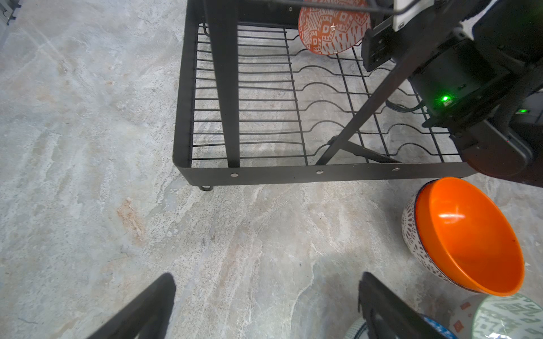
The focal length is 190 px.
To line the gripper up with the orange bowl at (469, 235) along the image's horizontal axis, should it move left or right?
right

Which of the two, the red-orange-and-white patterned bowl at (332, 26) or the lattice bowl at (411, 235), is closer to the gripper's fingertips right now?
the lattice bowl

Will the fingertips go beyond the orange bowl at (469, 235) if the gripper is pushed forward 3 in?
no

